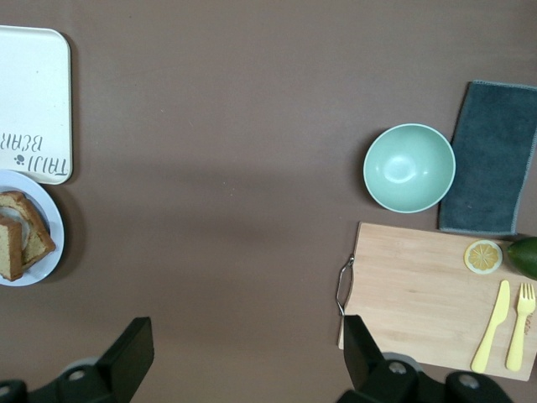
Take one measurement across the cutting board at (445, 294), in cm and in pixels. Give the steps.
Physical size ≈ 23.6 cm
Endpoints: (434, 365), (456, 235)
Size in the image = √((456 − 434)² + (365 − 235)²) = 132 px
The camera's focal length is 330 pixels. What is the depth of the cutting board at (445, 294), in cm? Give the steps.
Distance from the camera = focal length × physical size ÷ size in the image = 330 × 23.6 ÷ 132 = 59.0 cm
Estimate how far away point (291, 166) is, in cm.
55.1
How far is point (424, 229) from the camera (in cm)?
54.6
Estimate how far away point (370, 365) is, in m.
0.11
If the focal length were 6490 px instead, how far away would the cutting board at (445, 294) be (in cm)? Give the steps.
Distance from the camera = focal length × physical size ÷ size in the image = 6490 × 23.6 ÷ 132 = 1160.3 cm
